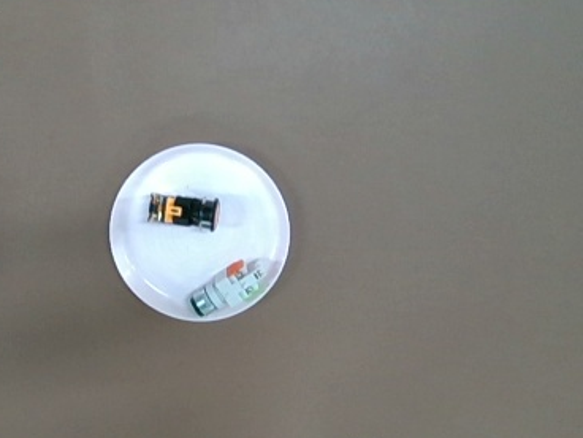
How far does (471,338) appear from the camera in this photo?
27.08 inches

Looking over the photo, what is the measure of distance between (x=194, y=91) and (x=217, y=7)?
0.08 m

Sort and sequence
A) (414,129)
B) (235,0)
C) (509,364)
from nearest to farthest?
1. (235,0)
2. (414,129)
3. (509,364)

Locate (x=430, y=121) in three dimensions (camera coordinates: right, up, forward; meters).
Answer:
(0.137, 0.098, 0.642)

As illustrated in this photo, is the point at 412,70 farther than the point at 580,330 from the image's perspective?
No

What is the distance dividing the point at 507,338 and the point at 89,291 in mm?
454

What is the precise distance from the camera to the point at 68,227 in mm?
624

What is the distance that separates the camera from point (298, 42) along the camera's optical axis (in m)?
0.61

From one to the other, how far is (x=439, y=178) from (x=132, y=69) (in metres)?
0.33

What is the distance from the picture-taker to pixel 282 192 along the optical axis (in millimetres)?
640

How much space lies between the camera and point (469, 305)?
26.81 inches

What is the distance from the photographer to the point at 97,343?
0.65 metres

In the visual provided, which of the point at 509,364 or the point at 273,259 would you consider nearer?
the point at 273,259

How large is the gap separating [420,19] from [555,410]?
44.7 cm

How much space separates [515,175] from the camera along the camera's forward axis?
660 mm

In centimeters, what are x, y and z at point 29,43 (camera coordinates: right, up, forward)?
(-26.2, 17.6, 58.8)

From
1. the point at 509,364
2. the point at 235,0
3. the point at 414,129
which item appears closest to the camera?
the point at 235,0

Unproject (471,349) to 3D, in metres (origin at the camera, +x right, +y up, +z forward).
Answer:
(0.192, -0.142, 0.690)

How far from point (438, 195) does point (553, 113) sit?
138 millimetres

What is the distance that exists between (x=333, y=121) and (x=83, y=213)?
0.28 metres

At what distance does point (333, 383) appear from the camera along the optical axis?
0.68 metres

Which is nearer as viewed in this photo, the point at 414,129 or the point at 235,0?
the point at 235,0

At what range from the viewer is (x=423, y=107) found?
0.64 m
